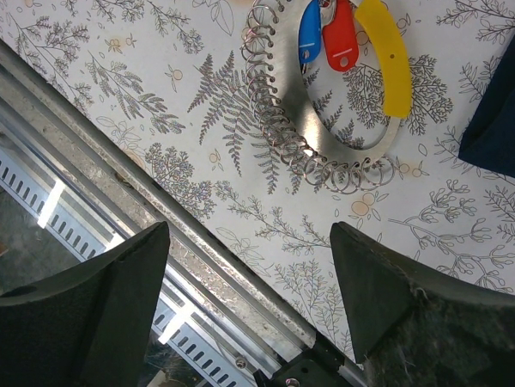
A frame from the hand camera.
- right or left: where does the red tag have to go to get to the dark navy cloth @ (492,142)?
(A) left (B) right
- B
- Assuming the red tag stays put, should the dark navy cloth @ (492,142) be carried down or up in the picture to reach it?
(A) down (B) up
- B
